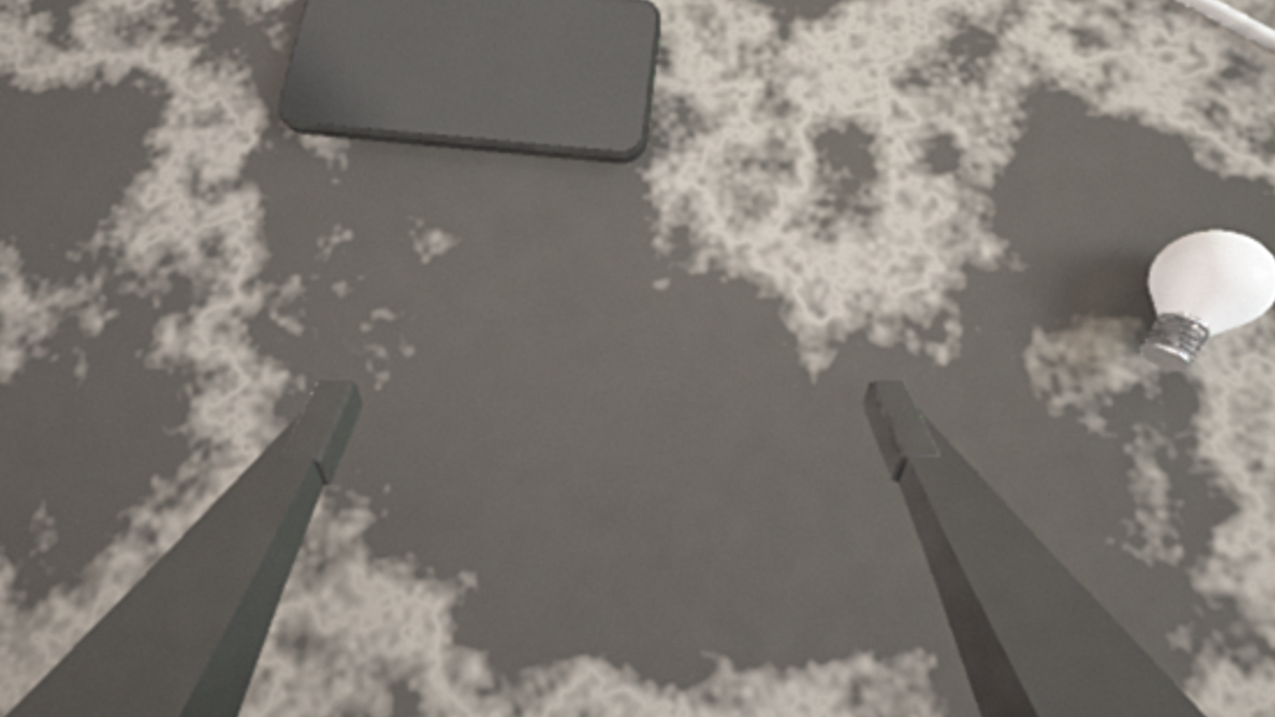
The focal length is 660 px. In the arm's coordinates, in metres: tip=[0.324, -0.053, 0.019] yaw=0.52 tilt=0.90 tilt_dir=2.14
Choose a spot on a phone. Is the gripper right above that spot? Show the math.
Phone: pixel (474, 68)
Going straight down, the gripper lands at: (633, 419)
Offset right in the picture: about -0.061 m
Offset up in the picture: about 0.132 m
Picture right, in the arm's axes = (cos(yaw), sin(yaw)) = (cos(0.52), sin(0.52)) = (0.868, 0.497)
Picture up, in the arm's axes = (-sin(yaw), cos(yaw)) = (-0.497, 0.868)
Move = offset right * picture right + offset up * picture up = -0.061 * (0.868, 0.497) + 0.132 * (-0.497, 0.868) = (-0.119, 0.084) m
Target = tip + move = (0.324, -0.053) + (-0.119, 0.084) = (0.205, 0.031) m
Distance to move = sqrt((-0.119)^2 + 0.084^2) = 0.146 m
Lined up (within 0.02 m)? 0.146 >= 0.02, so no
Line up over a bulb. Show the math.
Bulb: pixel (1206, 293)
Going straight down, the gripper lands at: (633, 419)
Offset right in the picture: about 0.179 m
Offset up in the picture: about 0.036 m
Picture right, in the arm's axes = (cos(yaw), sin(yaw)) = (cos(0.52), sin(0.52)) = (0.868, 0.497)
Picture up, in the arm's axes = (-sin(yaw), cos(yaw)) = (-0.497, 0.868)
Move = offset right * picture right + offset up * picture up = 0.179 * (0.868, 0.497) + 0.036 * (-0.497, 0.868) = (0.137, 0.120) m
Target = tip + move = (0.324, -0.053) + (0.137, 0.120) = (0.461, 0.067) m
Distance to move = sqrt(0.137^2 + 0.120^2) = 0.182 m
Lined up to begin with (within 0.02 m)? 0.182 >= 0.02, so no
